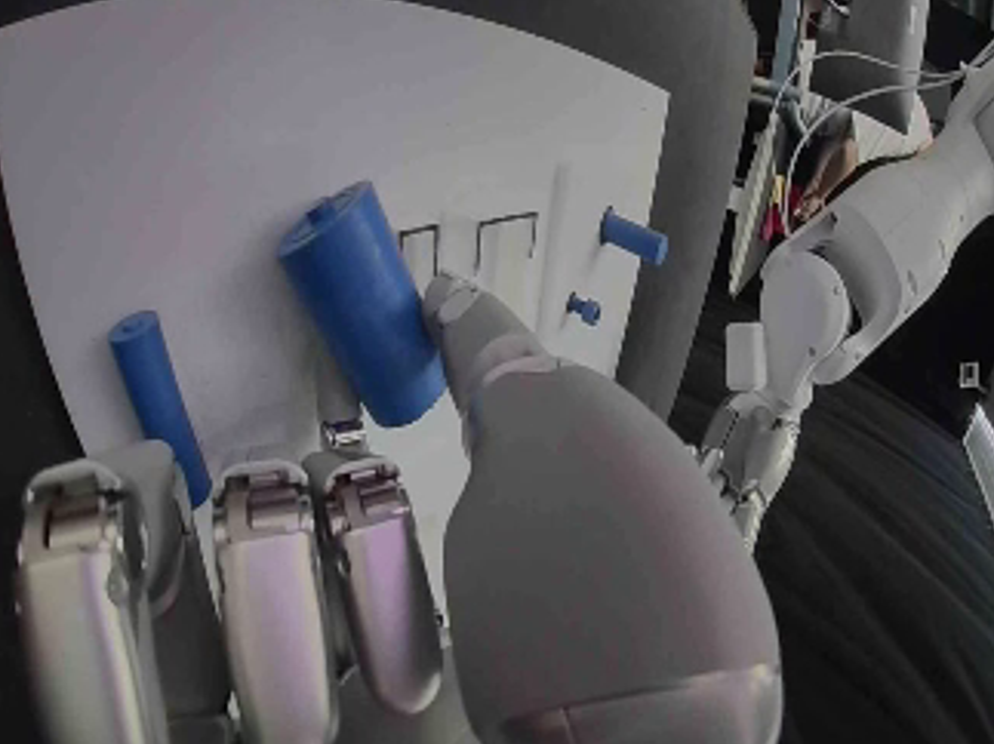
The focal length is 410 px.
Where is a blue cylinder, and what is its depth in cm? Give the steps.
Pixel: (361, 305)
Endpoints: (321, 335), (417, 287)
Size in the image = sqrt((417 - 321)^2 + (335 - 287)^2) = 107 px
True size: about 3.2 cm
Distance from the camera = focal length * true size / size in the image = 410 * 3.2 / 107 = 12.3 cm
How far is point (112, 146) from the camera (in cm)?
7.7
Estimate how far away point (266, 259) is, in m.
0.121
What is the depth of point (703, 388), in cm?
136.1
